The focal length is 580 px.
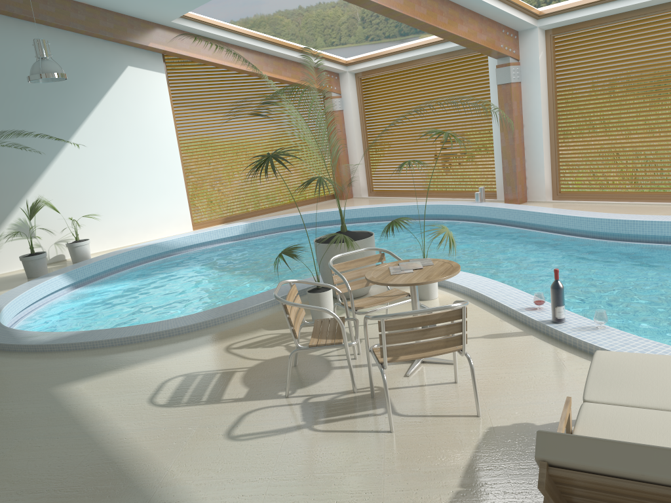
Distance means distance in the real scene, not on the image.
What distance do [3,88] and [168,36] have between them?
3.15 metres

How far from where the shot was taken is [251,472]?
324 cm

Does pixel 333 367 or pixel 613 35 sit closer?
pixel 333 367

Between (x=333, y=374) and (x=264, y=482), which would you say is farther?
(x=333, y=374)

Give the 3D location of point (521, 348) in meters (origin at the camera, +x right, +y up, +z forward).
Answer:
(1.42, -0.74, 4.43)

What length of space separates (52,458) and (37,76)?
5.91 metres

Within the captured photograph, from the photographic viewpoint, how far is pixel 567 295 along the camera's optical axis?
6263 millimetres

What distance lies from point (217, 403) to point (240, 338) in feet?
4.29

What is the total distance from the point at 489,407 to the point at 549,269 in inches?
163

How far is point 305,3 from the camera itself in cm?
1852

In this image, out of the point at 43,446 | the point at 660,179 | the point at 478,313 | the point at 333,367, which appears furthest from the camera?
the point at 660,179

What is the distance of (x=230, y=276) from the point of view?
9.06m

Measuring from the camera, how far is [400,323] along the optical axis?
3.43 metres

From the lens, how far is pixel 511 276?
7213mm

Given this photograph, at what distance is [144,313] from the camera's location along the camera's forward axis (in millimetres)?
7620

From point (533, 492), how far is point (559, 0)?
16.7 meters

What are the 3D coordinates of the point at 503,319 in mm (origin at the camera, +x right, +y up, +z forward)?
(1467, -597, 5070)

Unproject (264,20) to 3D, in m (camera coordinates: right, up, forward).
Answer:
(-2.28, 7.41, 18.65)

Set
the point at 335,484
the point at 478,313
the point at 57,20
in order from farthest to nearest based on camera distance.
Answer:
the point at 57,20
the point at 478,313
the point at 335,484

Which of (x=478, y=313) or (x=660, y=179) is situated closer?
(x=478, y=313)

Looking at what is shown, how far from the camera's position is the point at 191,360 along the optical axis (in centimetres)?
503

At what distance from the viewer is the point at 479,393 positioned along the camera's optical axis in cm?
381

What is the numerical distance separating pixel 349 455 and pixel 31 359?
3.76 meters
